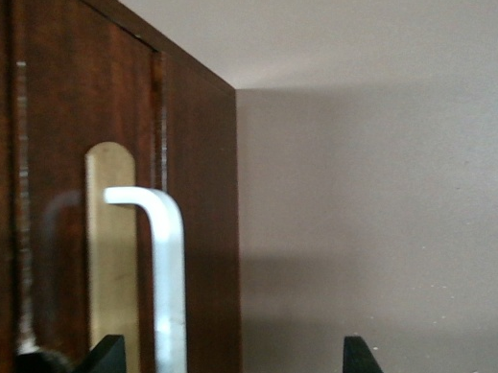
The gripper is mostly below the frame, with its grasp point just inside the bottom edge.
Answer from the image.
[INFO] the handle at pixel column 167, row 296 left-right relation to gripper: left
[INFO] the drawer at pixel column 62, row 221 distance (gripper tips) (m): 0.091
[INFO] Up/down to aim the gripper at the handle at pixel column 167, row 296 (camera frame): up
